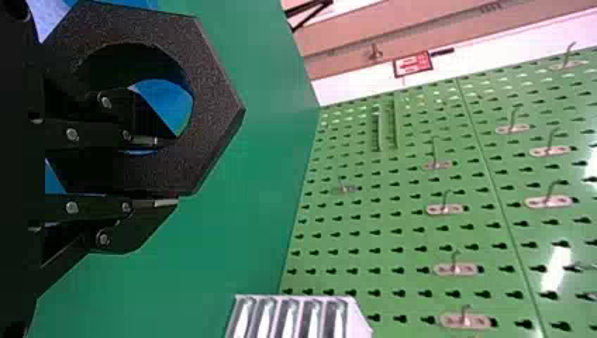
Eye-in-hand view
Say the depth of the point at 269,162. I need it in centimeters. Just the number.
75.5

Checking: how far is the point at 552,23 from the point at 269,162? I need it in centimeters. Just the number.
140.3

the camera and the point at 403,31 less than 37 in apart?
no

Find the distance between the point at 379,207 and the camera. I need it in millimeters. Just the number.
776

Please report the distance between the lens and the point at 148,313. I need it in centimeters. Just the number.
39.5

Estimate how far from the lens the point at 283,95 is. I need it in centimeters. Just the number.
88.8

